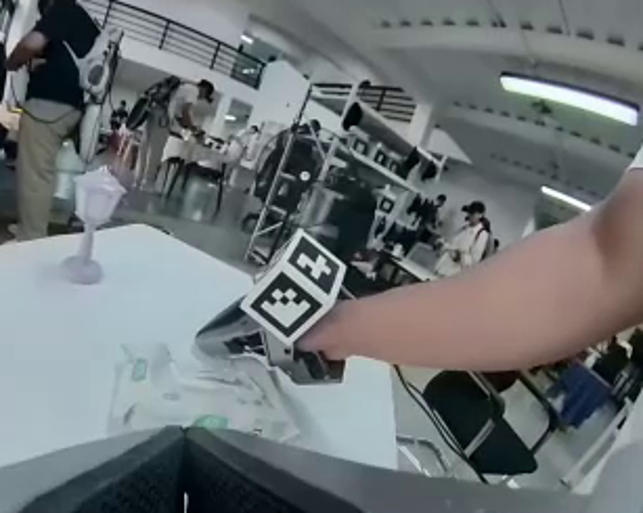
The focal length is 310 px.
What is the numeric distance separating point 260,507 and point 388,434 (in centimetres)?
45.5

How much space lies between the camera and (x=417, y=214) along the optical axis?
4318mm

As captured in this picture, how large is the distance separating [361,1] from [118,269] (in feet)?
11.71

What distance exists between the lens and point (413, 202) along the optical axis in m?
4.23

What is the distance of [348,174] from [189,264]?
9.655 feet

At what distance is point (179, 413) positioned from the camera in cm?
25.2

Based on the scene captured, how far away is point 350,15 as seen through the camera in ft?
10.34

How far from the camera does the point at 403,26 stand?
124.86 inches

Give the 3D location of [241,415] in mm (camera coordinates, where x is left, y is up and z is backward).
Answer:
(69, -159, -289)

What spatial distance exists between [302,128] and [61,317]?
10.733 feet

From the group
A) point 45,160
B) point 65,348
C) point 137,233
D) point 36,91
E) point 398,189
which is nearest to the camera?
point 65,348

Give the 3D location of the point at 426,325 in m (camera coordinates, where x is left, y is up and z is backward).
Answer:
(-0.103, -0.064, -0.322)

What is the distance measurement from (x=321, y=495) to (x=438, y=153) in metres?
5.60

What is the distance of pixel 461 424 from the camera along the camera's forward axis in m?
1.32

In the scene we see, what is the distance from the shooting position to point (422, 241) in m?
4.44

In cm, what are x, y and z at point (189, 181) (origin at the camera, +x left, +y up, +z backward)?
(176.9, 109.6, -411.7)

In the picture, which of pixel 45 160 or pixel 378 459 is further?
pixel 45 160

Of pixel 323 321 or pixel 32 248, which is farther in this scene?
pixel 32 248

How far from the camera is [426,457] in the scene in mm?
1758

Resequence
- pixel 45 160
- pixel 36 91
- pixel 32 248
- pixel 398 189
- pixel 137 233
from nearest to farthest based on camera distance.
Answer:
pixel 32 248, pixel 137 233, pixel 36 91, pixel 45 160, pixel 398 189

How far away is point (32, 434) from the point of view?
165mm

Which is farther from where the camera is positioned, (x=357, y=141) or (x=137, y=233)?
(x=357, y=141)

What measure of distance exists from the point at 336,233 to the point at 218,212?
1531 millimetres
